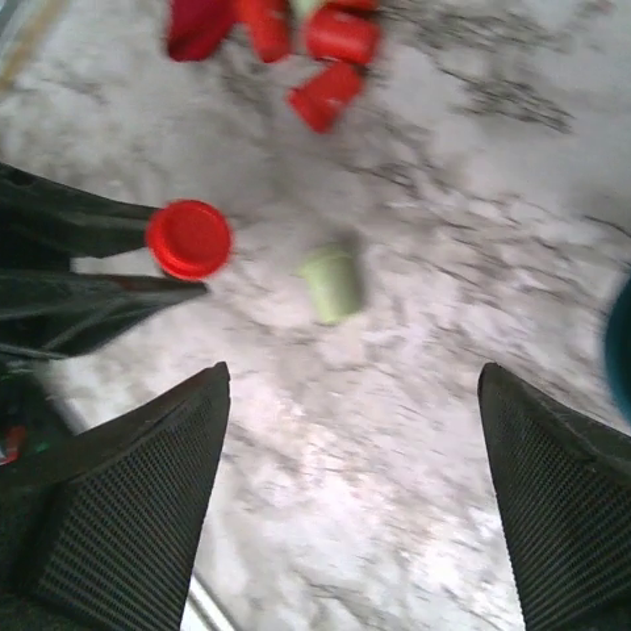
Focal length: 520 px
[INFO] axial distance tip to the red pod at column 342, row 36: 25.8 cm
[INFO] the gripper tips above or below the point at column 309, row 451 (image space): above
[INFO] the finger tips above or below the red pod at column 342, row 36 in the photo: below
